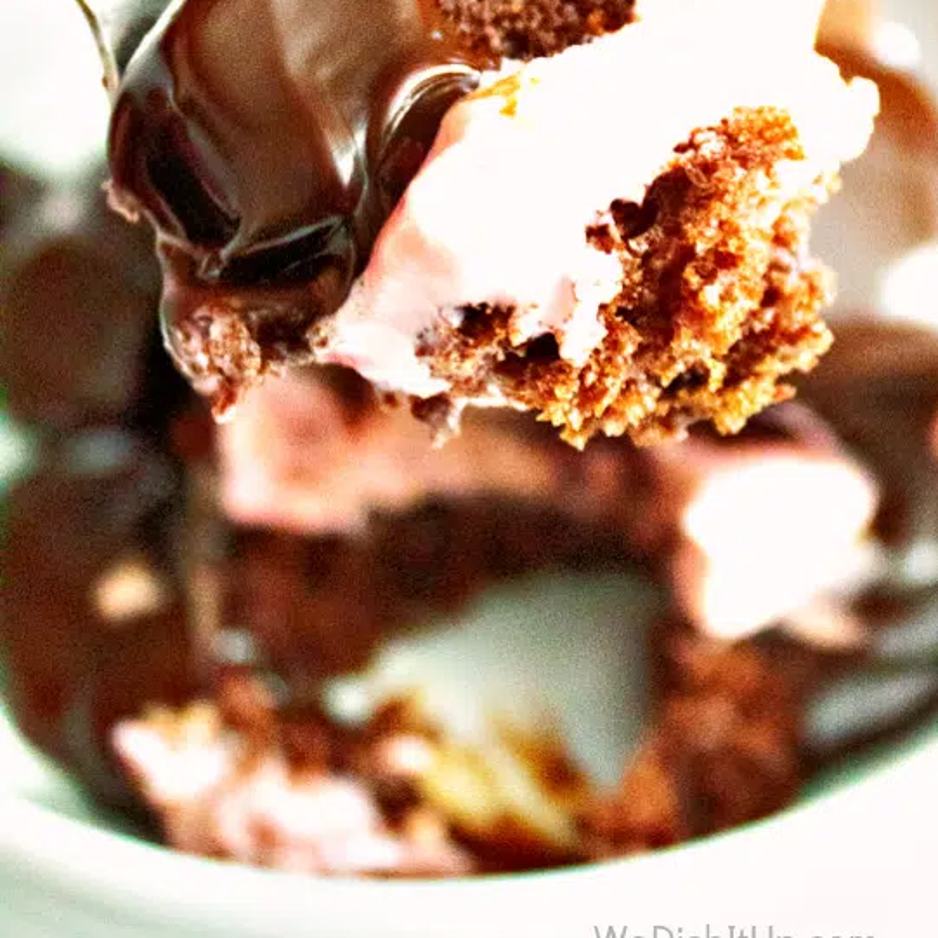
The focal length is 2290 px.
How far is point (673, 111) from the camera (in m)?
0.155
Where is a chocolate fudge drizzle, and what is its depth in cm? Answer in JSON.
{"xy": [290, 103], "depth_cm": 15.2}
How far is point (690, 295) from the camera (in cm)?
15.5
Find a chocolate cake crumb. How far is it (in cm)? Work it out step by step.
Position in the image: (677, 300)
Endpoints: (531, 408), (822, 193)
Apparent size = √((822 - 531)² + (408 - 193)²) = 362 px
True size ≈ 2.5 cm
Distance from the camera = focal length · true size / apparent size = 2290 · 2.5 / 362 = 15.8 cm
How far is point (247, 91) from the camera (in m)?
0.153
